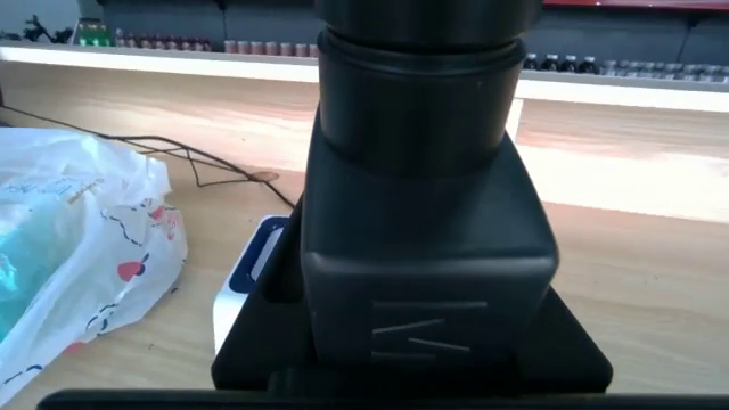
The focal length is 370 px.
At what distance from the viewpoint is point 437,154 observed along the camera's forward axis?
59 mm

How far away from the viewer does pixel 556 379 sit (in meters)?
0.067

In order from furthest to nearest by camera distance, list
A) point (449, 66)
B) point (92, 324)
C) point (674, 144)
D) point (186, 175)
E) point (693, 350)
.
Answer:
point (186, 175) → point (674, 144) → point (693, 350) → point (92, 324) → point (449, 66)

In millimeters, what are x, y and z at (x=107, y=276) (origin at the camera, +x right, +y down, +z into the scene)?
(-212, 57, 308)

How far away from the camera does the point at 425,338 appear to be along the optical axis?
2.50 inches

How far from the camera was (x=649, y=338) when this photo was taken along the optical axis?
0.368 m

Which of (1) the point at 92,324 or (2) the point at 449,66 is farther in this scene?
(1) the point at 92,324

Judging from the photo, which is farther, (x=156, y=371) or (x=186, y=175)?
(x=186, y=175)

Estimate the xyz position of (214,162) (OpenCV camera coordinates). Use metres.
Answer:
(-0.257, -0.079, 0.648)

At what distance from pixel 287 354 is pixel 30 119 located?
0.847 metres

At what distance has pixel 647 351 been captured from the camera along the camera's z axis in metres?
0.352

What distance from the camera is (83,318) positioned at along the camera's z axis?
0.883 feet

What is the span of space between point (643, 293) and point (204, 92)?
2.207 ft

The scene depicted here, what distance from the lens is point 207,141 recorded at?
635mm

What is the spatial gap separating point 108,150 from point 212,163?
0.723ft

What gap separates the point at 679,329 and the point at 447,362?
17.92 inches

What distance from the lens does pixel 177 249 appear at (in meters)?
0.385

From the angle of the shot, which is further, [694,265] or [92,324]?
[694,265]

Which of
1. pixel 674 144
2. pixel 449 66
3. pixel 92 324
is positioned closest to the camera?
pixel 449 66

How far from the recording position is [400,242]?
0.177 feet

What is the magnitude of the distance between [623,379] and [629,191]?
29.0 centimetres

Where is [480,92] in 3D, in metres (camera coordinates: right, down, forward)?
(0.017, -0.017, 0.054)
